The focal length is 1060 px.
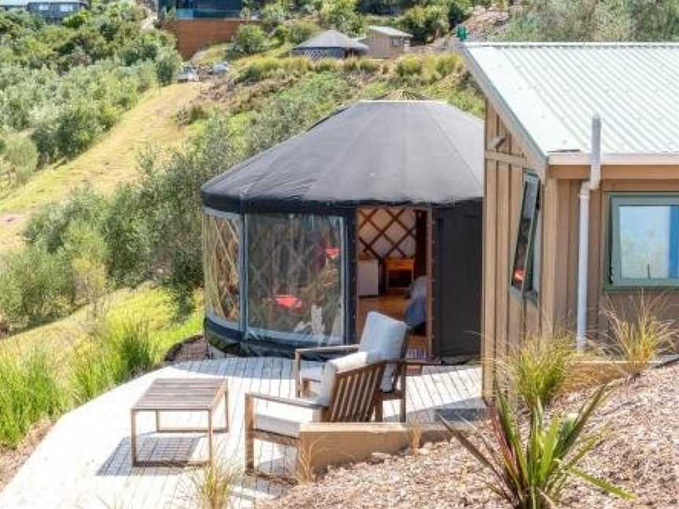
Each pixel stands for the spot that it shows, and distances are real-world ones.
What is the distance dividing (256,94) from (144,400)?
30190mm

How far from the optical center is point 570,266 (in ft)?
20.0

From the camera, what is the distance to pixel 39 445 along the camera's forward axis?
23.4 feet

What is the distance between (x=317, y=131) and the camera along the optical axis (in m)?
10.6

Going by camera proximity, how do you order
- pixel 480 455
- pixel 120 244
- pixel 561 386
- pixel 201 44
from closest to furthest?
1. pixel 480 455
2. pixel 561 386
3. pixel 120 244
4. pixel 201 44

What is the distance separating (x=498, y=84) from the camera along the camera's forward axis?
685 centimetres

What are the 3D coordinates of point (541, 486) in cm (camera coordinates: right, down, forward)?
(76, 87, 398)

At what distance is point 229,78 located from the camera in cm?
3962

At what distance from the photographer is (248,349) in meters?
10.0

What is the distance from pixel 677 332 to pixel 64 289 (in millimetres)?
14605

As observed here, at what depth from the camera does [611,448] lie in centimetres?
448

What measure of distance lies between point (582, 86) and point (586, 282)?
1.69 m

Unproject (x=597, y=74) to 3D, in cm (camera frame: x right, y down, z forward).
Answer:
(181, -126, 739)

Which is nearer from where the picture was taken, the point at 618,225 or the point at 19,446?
the point at 618,225

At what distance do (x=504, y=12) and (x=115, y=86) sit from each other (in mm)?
17722

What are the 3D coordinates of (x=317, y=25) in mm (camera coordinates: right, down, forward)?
(-1160, -12300, 56688)

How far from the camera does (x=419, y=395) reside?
8.19m

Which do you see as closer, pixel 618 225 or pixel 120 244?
pixel 618 225

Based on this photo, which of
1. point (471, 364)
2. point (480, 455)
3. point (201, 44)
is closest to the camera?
point (480, 455)

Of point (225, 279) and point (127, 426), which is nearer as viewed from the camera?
point (127, 426)

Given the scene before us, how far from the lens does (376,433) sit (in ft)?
18.4

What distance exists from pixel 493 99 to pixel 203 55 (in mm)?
52805

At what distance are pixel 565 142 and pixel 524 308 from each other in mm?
1251
